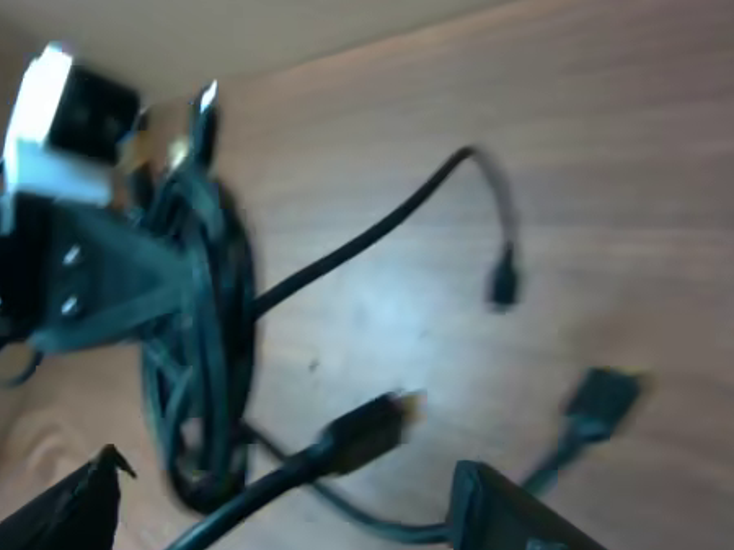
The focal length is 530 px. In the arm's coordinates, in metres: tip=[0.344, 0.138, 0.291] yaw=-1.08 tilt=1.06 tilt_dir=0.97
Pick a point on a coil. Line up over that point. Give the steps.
Coil: pixel (203, 310)
Going straight down, the gripper lands at: (621, 535)
Error right in the picture ≈ -0.043 m
Error up in the picture ≈ 0.051 m
Picture right, in the arm's axes = (cos(yaw), sin(yaw)) = (cos(-1.08), sin(-1.08)) = (0.471, -0.882)
Picture up, in the arm's axes = (-sin(yaw), cos(yaw)) = (0.882, 0.471)
Move = error right × picture right + error up × picture up = -0.043 × (0.471, -0.882) + 0.051 × (0.882, 0.471) = (0.025, 0.062) m
New position = tip + move = (0.344, 0.138) + (0.025, 0.062) = (0.369, 0.200) m
Length of the move = √(0.025² + 0.062²) = 0.067 m
Lined up to begin with (within 0.02 m)? 0.067 ≥ 0.02, so no
